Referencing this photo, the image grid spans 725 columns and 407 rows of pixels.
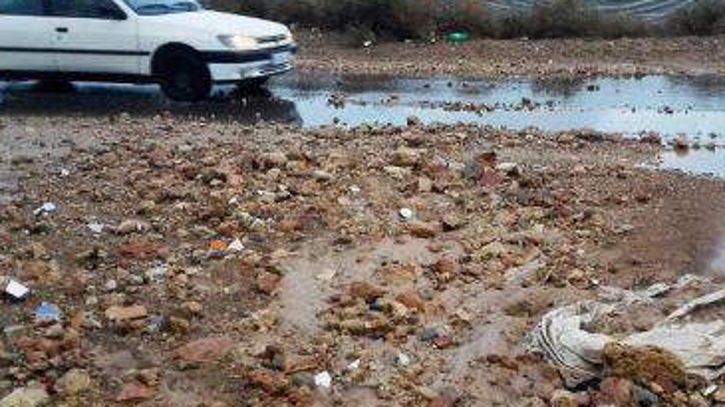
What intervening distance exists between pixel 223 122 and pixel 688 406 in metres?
7.48

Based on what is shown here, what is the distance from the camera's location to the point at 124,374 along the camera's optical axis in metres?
5.03

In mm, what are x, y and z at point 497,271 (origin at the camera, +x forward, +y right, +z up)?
(6226, 804, -402)

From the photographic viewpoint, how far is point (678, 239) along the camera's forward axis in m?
6.72

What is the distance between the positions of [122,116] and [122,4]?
1925 millimetres

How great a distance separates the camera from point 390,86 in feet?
45.4

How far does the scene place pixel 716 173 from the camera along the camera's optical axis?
8.62 metres

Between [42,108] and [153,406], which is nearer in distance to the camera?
[153,406]

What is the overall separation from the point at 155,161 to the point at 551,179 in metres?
3.19

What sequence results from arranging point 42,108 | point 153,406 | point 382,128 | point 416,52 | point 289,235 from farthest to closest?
1. point 416,52
2. point 42,108
3. point 382,128
4. point 289,235
5. point 153,406

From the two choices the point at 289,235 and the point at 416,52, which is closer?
the point at 289,235

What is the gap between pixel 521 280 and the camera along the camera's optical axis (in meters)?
6.06

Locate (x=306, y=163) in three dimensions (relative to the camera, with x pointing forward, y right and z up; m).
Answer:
(8.40, -0.44, 0.32)

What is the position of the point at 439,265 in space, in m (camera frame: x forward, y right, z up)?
(6.28, 0.46, -0.37)

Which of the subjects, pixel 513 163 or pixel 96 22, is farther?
pixel 96 22

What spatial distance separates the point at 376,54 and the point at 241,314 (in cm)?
1199

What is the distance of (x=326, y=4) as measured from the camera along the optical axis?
19.5 metres

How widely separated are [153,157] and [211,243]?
2328 mm

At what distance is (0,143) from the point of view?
10106mm

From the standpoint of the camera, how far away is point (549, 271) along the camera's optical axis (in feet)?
20.1

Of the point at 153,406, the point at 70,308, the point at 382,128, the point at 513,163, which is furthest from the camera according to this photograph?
the point at 382,128

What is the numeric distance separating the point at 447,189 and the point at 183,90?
19.0 ft

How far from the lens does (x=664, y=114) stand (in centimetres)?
1137
